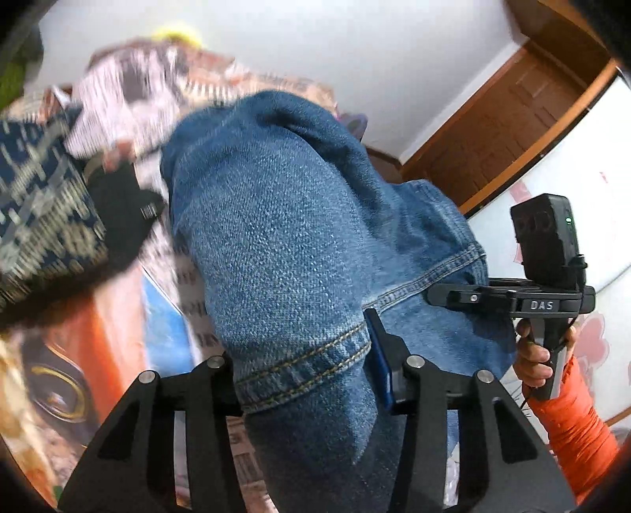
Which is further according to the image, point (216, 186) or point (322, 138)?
point (322, 138)

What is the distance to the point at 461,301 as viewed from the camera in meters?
0.16

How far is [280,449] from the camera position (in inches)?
2.67

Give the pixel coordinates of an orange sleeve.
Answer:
(572, 426)

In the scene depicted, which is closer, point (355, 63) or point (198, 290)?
point (198, 290)

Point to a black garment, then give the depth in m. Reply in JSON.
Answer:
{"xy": [118, 213], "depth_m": 0.206}

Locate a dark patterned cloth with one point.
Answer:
[36,205]

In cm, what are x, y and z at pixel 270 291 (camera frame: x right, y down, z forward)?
(-1.6, 1.3, 8.5)

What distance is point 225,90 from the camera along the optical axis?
464mm

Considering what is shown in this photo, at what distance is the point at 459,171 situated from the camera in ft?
5.34

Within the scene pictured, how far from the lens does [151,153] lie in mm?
270

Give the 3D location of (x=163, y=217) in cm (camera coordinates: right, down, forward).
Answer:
(-18.1, -4.4, 24.4)

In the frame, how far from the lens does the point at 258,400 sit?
0.07 m

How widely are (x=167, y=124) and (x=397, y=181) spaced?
2.04 m

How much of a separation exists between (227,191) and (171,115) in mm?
427

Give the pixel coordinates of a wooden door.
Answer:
(513, 118)

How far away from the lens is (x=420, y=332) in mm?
152

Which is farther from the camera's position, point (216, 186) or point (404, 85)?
point (404, 85)

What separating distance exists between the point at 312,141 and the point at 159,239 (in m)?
0.20

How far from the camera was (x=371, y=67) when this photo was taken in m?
1.21

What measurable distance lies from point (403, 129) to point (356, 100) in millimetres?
605
